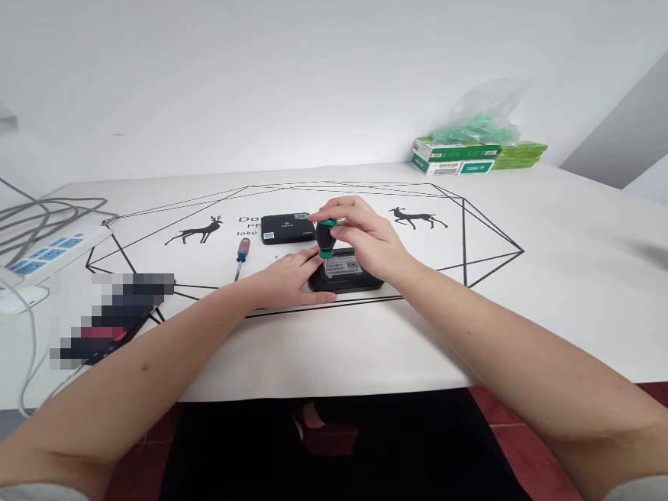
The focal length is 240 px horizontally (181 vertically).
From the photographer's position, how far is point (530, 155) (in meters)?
0.78

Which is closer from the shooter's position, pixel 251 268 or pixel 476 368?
pixel 476 368

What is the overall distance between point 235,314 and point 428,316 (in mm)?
221

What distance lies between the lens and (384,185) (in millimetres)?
680

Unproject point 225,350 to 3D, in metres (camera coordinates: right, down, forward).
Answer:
(-0.136, 0.164, 0.290)

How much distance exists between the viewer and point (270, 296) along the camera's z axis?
0.31 metres

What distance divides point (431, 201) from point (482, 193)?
0.14m

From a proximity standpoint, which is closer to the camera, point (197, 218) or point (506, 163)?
point (197, 218)

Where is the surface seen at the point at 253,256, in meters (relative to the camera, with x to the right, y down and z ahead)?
(-0.152, 0.015, 0.434)

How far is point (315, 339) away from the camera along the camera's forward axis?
312mm

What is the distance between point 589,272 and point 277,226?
1.644 feet

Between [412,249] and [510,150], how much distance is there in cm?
58.2

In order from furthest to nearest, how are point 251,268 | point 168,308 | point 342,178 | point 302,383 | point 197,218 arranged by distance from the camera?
point 342,178, point 197,218, point 251,268, point 168,308, point 302,383

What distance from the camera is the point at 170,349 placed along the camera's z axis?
9.19 inches

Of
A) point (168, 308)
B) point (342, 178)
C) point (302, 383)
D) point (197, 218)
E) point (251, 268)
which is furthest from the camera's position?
point (342, 178)

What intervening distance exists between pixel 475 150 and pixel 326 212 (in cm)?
68.6

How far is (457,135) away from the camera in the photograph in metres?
0.71

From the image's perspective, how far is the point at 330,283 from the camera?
0.37 metres

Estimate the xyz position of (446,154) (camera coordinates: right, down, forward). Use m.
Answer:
(0.307, -0.357, 0.711)

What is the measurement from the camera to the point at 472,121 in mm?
719

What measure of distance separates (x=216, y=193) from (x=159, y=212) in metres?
0.17

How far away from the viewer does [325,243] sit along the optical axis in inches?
11.85
